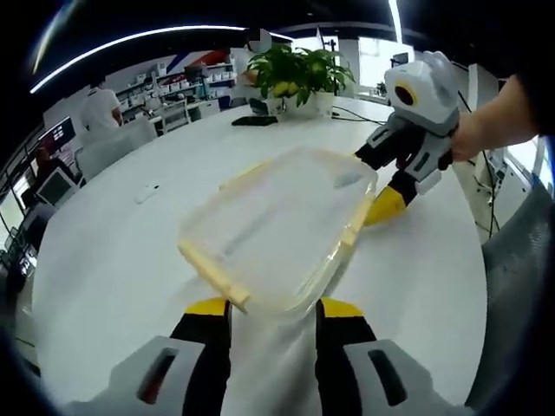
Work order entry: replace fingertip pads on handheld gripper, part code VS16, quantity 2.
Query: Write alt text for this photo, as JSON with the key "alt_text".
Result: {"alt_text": "Wide-angle view of two grippers holding a translucent container above a table in an office, with a leafy plant in the background."}
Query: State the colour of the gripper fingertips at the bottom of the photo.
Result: The gripper fingertips are yellow.
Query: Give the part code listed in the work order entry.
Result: The part code listed is VS16.
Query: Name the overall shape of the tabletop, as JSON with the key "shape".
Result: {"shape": "rounded"}
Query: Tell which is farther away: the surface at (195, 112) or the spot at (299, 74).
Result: the surface at (195, 112)
